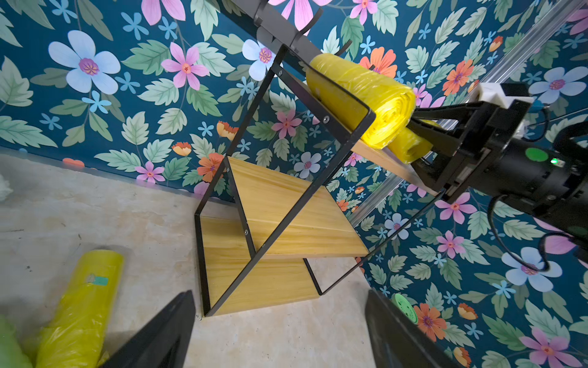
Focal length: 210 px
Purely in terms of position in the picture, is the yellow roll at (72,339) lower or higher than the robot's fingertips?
Lower
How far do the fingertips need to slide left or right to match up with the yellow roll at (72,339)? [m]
Left 0.222m
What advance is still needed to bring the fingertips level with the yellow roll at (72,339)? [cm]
6.1cm
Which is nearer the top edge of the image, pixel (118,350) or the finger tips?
The finger tips
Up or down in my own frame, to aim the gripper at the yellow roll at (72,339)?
Down
